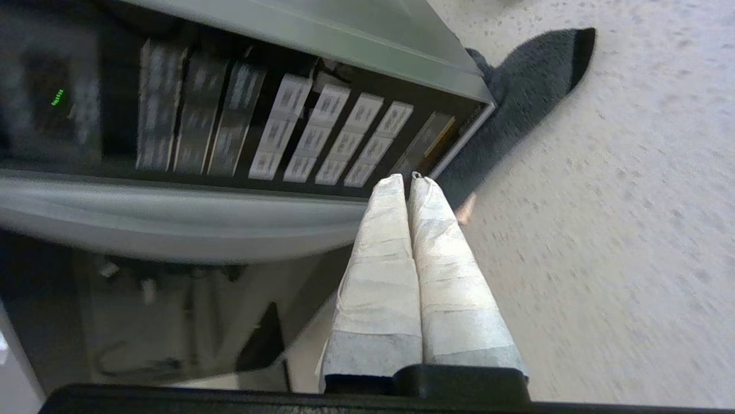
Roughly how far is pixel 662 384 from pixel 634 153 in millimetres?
110

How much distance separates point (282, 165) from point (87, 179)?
8.7 cm

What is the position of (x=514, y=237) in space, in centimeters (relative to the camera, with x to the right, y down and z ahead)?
(9.2, 1.8, 23.9)

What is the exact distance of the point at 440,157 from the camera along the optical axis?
0.25 meters

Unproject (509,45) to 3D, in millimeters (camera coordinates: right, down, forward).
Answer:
(91, -108, 243)

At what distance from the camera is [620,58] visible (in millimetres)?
188

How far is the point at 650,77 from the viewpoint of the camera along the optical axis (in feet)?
0.58

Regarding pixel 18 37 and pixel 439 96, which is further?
pixel 439 96

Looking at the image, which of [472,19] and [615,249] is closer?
[615,249]

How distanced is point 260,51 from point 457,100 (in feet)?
0.37

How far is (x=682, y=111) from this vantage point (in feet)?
0.55

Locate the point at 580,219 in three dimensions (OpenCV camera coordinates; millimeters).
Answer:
(116, 6, 204)

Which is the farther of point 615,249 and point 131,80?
point 615,249

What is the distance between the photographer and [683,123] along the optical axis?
0.544 ft

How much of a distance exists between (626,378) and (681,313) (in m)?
0.04

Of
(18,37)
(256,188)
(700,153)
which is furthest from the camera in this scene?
(256,188)

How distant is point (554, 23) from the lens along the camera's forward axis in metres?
0.22

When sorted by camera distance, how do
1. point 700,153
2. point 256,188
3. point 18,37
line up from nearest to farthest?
point 18,37
point 700,153
point 256,188

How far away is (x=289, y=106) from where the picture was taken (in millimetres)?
174

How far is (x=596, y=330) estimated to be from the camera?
19.6 cm

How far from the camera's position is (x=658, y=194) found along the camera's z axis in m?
0.17

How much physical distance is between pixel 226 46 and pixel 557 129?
0.18m

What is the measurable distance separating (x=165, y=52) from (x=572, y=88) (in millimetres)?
203
